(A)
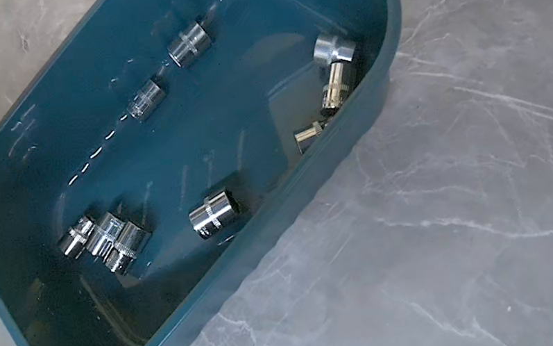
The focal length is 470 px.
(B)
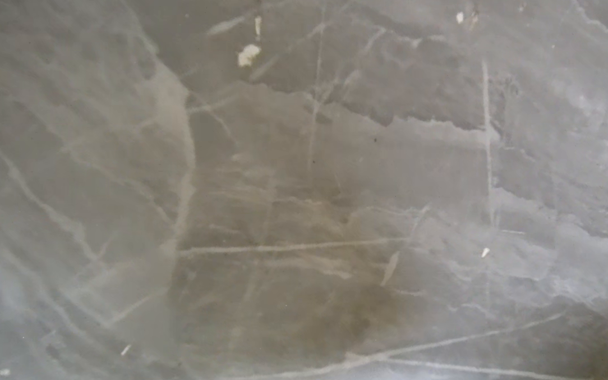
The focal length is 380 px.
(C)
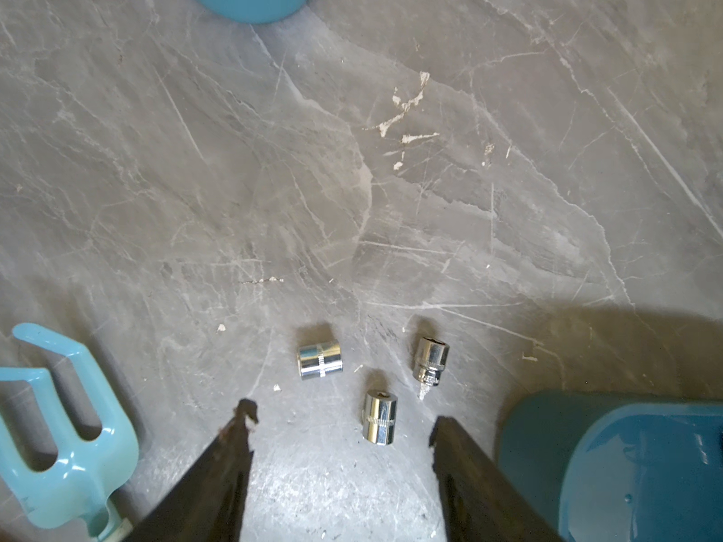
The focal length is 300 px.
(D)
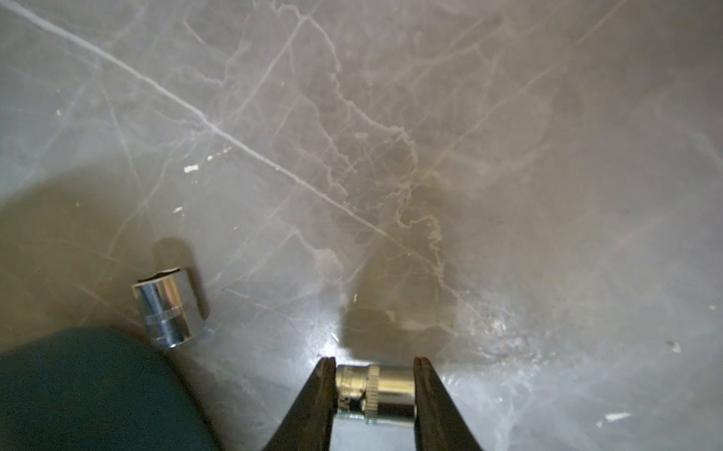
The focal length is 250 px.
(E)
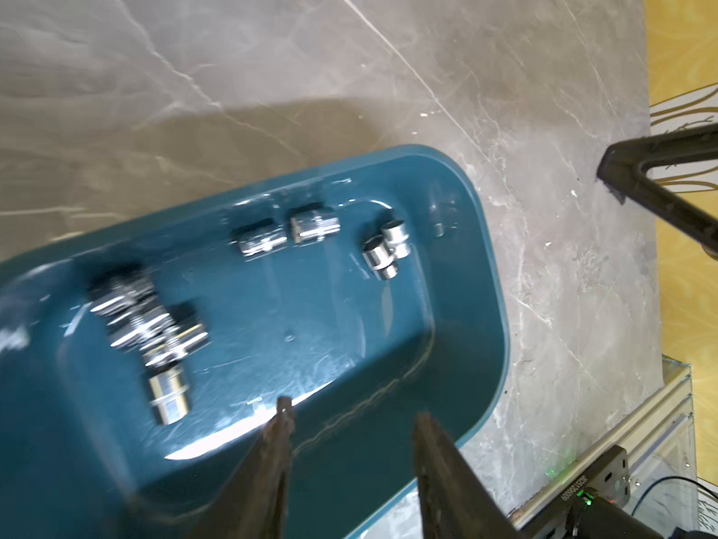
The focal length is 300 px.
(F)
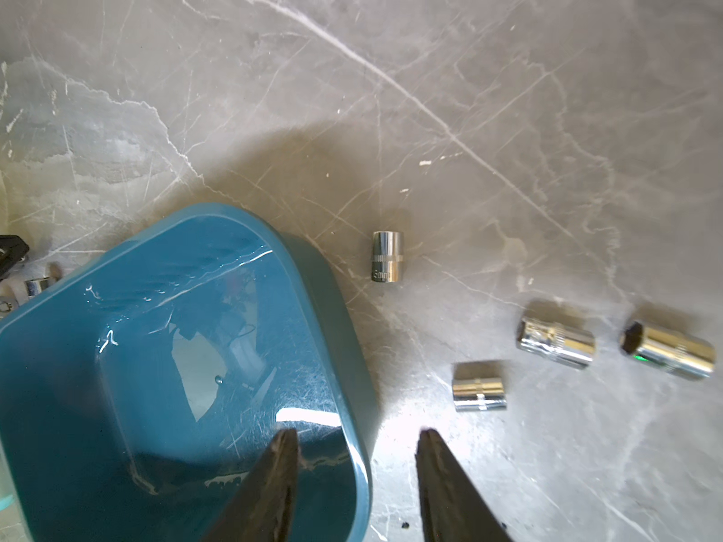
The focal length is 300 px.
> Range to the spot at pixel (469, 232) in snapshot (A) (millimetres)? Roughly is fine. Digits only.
244
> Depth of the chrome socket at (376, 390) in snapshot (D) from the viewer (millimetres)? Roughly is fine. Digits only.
86
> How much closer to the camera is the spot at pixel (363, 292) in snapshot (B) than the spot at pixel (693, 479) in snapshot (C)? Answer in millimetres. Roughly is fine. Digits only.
138
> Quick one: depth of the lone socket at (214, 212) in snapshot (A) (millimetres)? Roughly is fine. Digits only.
277
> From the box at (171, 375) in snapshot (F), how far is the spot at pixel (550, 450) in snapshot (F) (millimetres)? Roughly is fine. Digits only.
251
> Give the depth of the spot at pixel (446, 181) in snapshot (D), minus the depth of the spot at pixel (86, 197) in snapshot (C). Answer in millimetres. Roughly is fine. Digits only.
-78
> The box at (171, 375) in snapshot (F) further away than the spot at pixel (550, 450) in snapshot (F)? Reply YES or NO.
YES.
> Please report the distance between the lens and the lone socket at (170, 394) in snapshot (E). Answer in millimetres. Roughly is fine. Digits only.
153
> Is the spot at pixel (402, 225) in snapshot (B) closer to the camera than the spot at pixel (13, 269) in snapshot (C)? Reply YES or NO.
YES.
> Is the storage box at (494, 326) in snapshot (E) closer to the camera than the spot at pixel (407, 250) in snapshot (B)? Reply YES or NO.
NO.
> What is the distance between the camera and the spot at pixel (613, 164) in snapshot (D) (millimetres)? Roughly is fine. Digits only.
83
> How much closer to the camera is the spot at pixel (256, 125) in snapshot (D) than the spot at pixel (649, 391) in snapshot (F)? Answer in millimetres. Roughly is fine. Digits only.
57
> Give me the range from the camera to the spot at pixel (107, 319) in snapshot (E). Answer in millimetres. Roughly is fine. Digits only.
144
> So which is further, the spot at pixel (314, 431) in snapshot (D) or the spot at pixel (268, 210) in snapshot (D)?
spot at pixel (268, 210) in snapshot (D)
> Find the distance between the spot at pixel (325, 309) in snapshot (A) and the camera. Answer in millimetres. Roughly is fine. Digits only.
252
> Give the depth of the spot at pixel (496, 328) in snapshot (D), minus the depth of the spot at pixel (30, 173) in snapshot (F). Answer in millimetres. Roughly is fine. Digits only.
-162
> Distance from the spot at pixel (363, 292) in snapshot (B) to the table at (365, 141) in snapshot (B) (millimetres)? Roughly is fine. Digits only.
45
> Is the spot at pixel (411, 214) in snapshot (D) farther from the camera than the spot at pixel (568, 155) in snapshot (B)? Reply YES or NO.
NO.
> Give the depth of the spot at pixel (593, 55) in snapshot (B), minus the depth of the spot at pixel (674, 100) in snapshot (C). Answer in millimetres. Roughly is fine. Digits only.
-167
